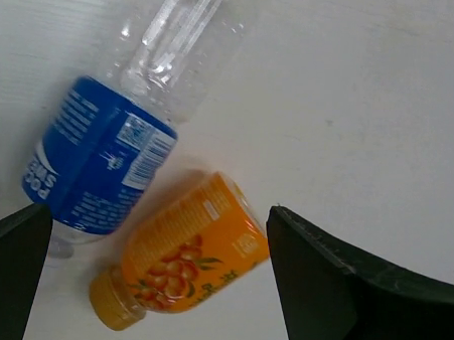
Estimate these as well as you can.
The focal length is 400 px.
> Suppose someone mistakenly exchanged the positions of the orange bottle at column 206, row 238 and the cap at column 115, row 306. Would the orange bottle at column 206, row 238 end up on the left or right of the cap at column 115, row 306 from this camera's view?
left
> If a cursor that belongs on the orange bottle at column 206, row 238 sat on the cap at column 115, row 306 instead, which way would it be off, left or right?
left
